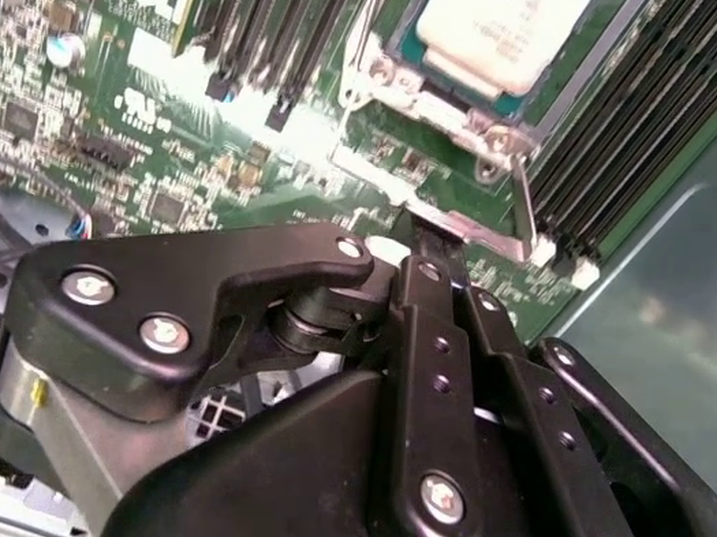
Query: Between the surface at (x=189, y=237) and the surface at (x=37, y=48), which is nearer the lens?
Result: Of the surface at (x=37, y=48) and the surface at (x=189, y=237), nearest the camera position is the surface at (x=189, y=237).
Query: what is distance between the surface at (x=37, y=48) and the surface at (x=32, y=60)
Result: The direct distance between the surface at (x=37, y=48) and the surface at (x=32, y=60) works out to 0.5 centimeters.
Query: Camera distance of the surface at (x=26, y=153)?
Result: Along the camera's viewing axis, the surface at (x=26, y=153) is 20.8 centimeters out.
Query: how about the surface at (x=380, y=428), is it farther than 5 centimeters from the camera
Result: yes
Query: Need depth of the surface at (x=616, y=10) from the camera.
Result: The surface at (x=616, y=10) sits 16.5 centimeters from the camera.
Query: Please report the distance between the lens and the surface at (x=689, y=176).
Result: The distance between the lens and the surface at (x=689, y=176) is 19.1 centimeters.
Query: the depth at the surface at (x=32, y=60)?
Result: The estimated depth of the surface at (x=32, y=60) from the camera is 19.0 centimeters.
